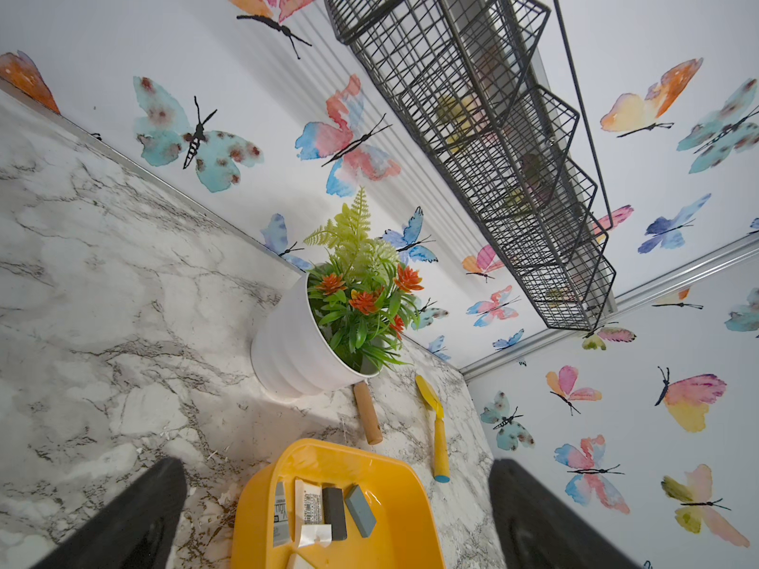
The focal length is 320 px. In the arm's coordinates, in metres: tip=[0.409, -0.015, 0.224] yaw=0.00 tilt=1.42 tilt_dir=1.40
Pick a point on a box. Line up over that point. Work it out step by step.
Box: pixel (410, 516)
Where the gripper would land: below the image
Error right in the image ≈ 0.298 m
Error up in the image ≈ 0.085 m
Image right, in the arm's axes = (cos(yaw), sin(yaw)) = (cos(0.00), sin(0.00)) = (1.000, 0.000)
Image up, in the arm's axes = (-sin(yaw), cos(yaw)) = (0.000, 1.000)
Move = error right × image right + error up × image up = 0.298 × (1.000, 0.000) + 0.085 × (0.000, 1.000) = (0.298, 0.085) m
Goal = tip + move = (0.409, -0.015) + (0.298, 0.085) = (0.707, 0.070) m
Length of the move = √(0.298² + 0.085²) = 0.310 m
Already lined up (within 0.02 m)? 0.310 ≥ 0.02, so no
